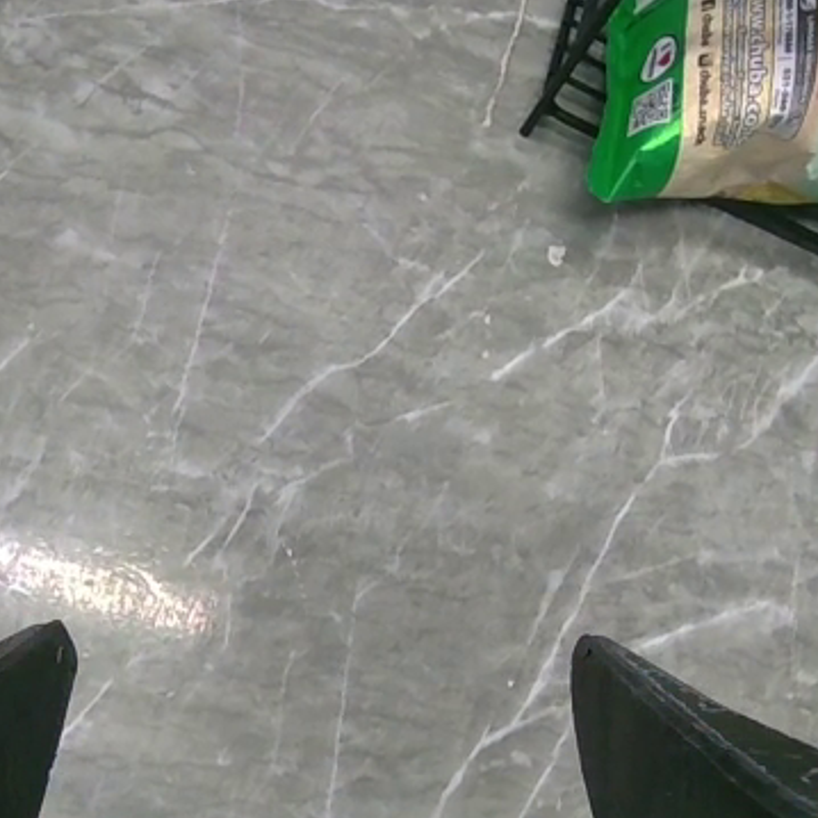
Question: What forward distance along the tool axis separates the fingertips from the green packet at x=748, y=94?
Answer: 25.9 cm.

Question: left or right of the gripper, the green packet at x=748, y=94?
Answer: Right.

